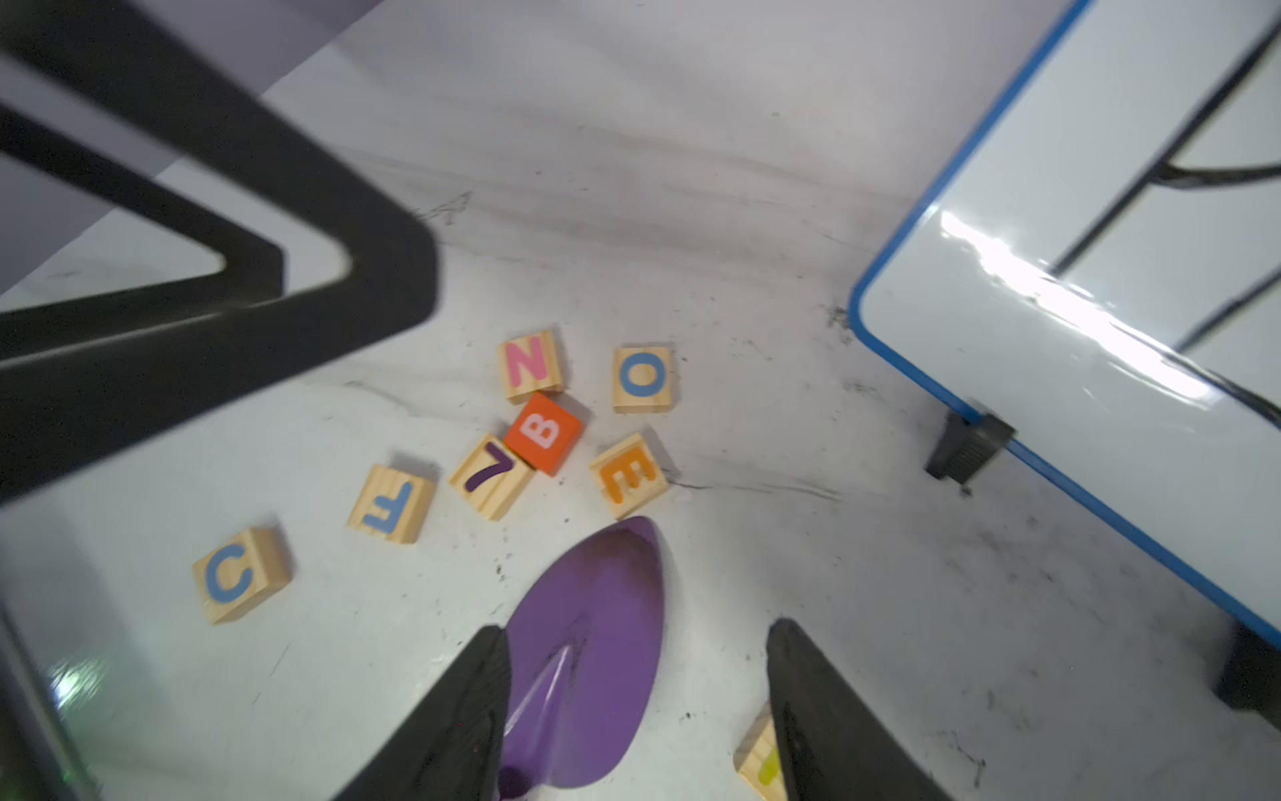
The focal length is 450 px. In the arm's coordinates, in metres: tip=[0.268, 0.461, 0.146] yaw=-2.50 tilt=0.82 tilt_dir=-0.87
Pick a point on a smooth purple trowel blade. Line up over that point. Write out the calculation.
Smooth purple trowel blade: pixel (595, 590)
Where the gripper would land: (648, 611)
Gap right in the image: about -0.023 m
Gap up in the image: about 0.007 m
Image right, in the arm's axes = (cos(yaw), sin(yaw)) = (cos(-2.50), sin(-2.50)) = (-0.801, -0.598)
Image up, in the arm's axes = (-sin(yaw), cos(yaw)) = (0.598, -0.801)
Move = gap right * image right + gap up * image up = -0.023 * (-0.801, -0.598) + 0.007 * (0.598, -0.801) = (0.023, 0.008) m
Target = tip + move = (0.268, 0.461) + (0.023, 0.008) = (0.291, 0.469) m
Distance to move = sqrt(0.023^2 + 0.008^2) = 0.024 m
Lined up before moving (within 0.02 m)? 0.024 >= 0.02, so no
